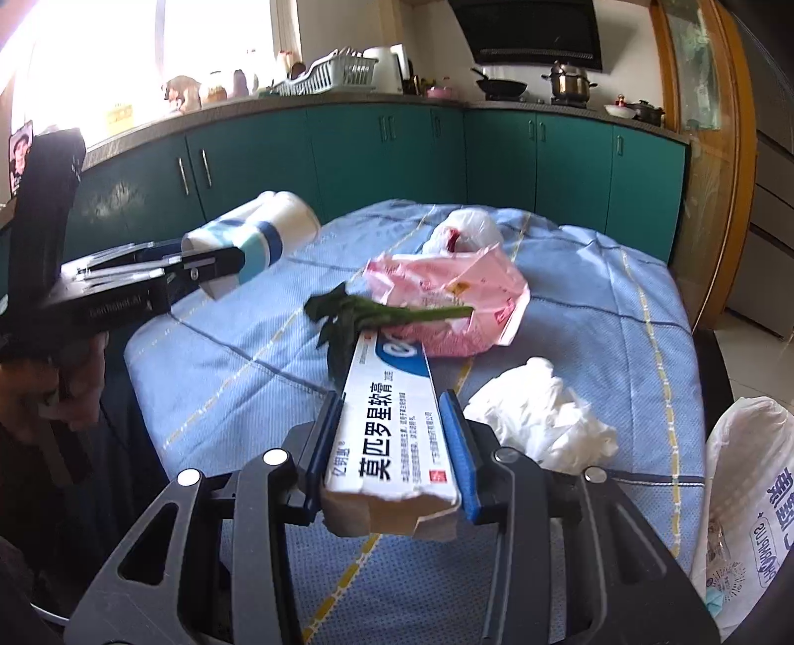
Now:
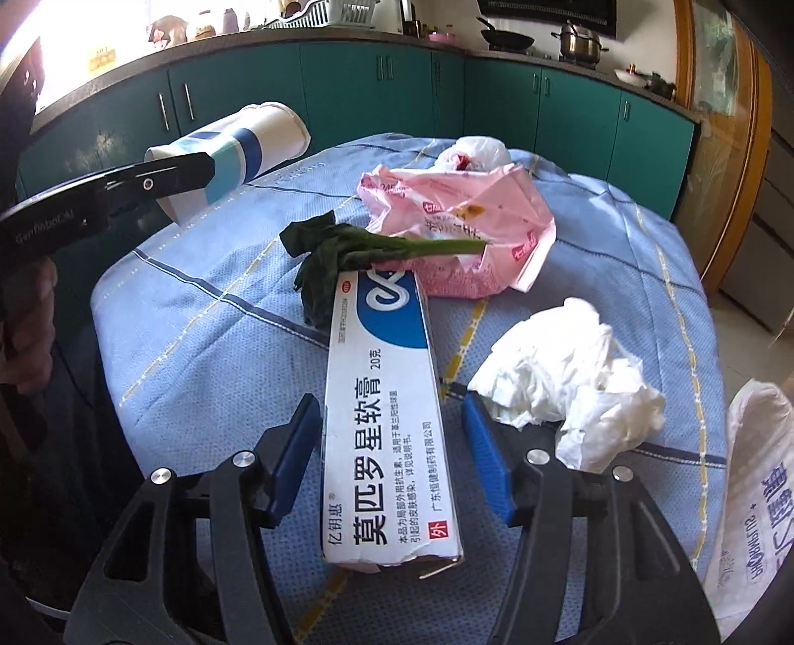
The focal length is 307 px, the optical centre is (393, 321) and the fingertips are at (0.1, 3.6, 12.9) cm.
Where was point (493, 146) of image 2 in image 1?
[479, 219]
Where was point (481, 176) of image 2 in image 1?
[466, 258]
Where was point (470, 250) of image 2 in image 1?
[460, 316]
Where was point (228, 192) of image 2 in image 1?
[256, 275]
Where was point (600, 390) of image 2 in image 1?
[548, 428]
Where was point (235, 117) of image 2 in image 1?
[256, 204]
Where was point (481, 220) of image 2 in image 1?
[467, 293]
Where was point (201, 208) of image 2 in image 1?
[233, 288]
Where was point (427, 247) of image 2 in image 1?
[424, 315]
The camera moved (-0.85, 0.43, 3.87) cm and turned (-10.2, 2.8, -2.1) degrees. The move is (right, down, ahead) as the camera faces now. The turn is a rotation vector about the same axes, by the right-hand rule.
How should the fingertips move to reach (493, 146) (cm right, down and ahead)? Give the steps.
In image 1: (479, 219)
Lens distortion: too large to triangulate
Depth ≈ 21.8 cm
Right of the camera ≈ 8.4 cm
Down from the camera ≈ -14.8 cm
Offset = (right, down, depth) − fingertips = (8.4, -14.8, 21.8) − (0.1, 3.6, 12.9) = (8.3, -18.4, 8.9) cm
Between the fingers? no
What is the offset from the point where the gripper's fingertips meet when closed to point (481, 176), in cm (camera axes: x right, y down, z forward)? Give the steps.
In image 1: (466, 258)
Lens distortion: too large to triangulate
Depth ≈ 16.1 cm
Right of the camera ≈ 5.2 cm
Down from the camera ≈ -8.6 cm
Offset = (right, down, depth) − fingertips = (5.2, -8.6, 16.1) − (0.1, 3.6, 12.9) = (5.1, -12.2, 3.2) cm
Between the fingers? no
